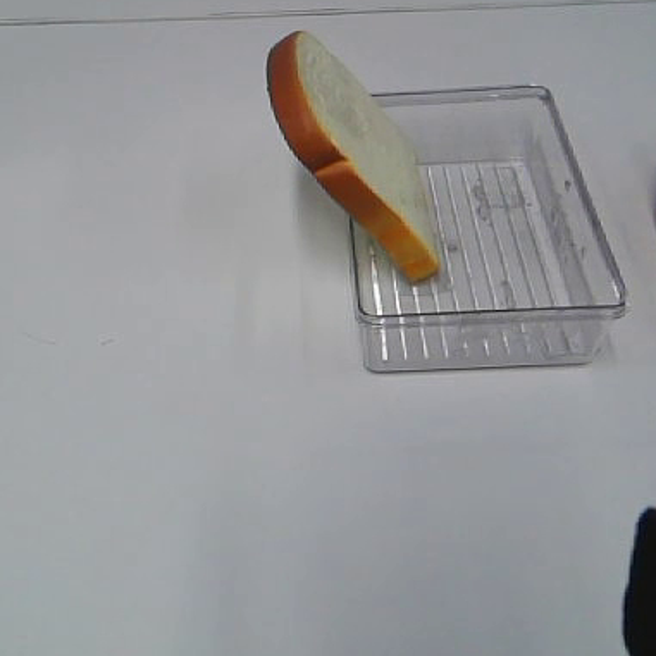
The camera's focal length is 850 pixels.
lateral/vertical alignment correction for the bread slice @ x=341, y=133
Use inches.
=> right 1.3 inches, up 0.8 inches
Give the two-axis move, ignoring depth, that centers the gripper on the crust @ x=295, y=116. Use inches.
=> right 0.4 inches, up 1.2 inches
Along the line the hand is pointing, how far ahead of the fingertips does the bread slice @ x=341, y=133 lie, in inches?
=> 13.7 inches
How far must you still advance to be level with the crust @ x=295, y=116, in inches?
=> 13.1 inches
